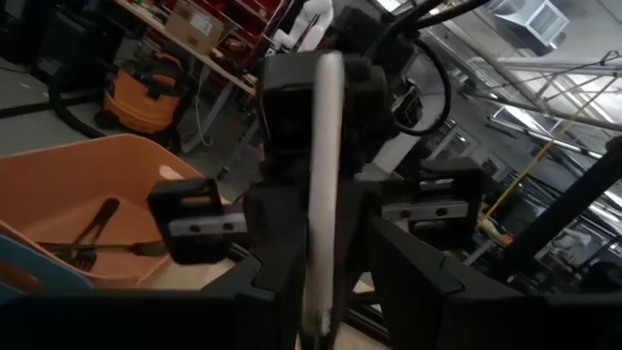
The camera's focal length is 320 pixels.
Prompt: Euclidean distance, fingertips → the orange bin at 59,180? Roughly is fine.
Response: About 18 in.

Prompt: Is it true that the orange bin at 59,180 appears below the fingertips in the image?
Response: No.

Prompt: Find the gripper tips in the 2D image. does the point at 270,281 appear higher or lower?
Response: Lower.

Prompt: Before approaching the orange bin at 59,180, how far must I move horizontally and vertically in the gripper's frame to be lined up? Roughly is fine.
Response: Left: 13 in and down: 3 in.

